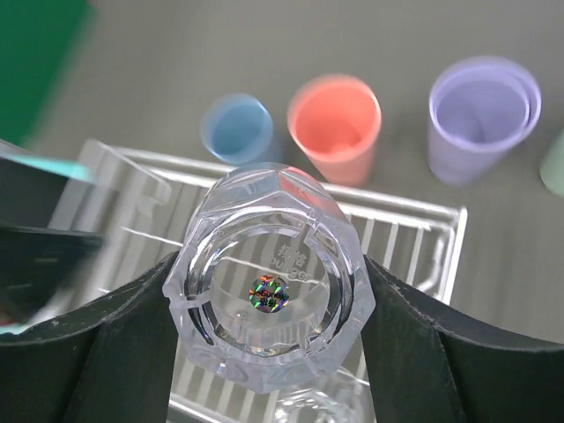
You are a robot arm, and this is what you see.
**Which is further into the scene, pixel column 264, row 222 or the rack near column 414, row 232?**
The rack near column 414, row 232.

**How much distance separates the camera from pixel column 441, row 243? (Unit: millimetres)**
About 395 mm.

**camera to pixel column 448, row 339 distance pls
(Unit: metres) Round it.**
About 0.06 m.

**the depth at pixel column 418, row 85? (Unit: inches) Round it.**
About 18 in.

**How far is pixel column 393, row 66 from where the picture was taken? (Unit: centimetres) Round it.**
About 47 cm.

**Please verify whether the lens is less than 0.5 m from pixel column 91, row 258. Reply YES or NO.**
YES.

